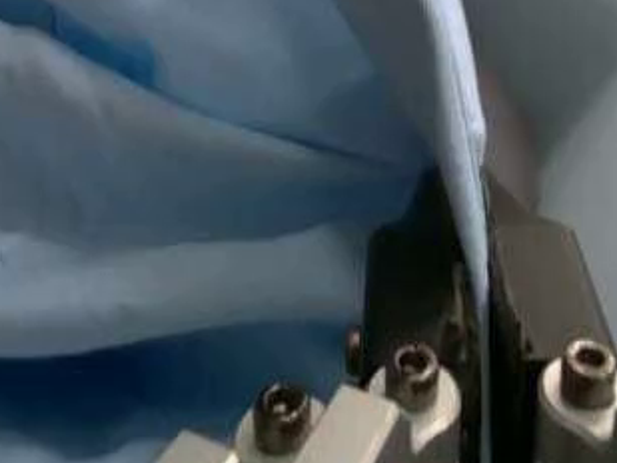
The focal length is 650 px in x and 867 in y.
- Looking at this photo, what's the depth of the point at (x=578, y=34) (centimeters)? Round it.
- 122 centimeters
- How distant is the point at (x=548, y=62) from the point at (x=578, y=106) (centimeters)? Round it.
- 9 centimeters
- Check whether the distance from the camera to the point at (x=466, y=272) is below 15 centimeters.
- Yes
